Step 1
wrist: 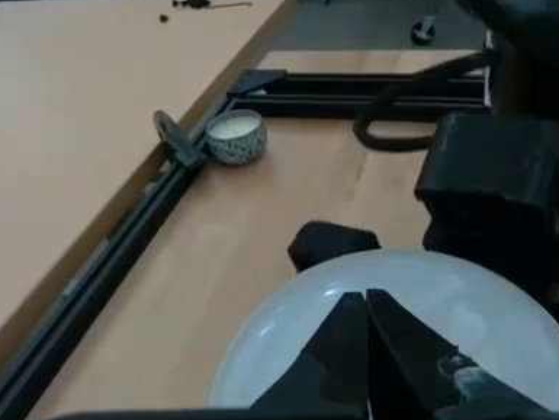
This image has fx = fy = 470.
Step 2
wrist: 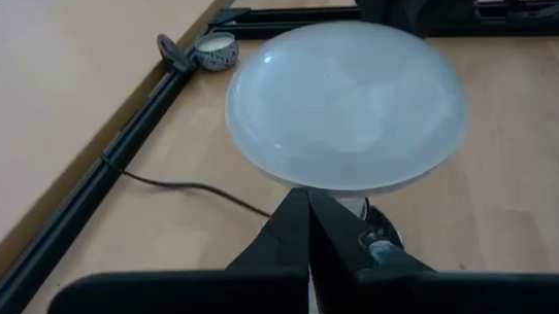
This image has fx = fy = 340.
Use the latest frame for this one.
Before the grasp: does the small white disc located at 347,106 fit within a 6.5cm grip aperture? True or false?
false

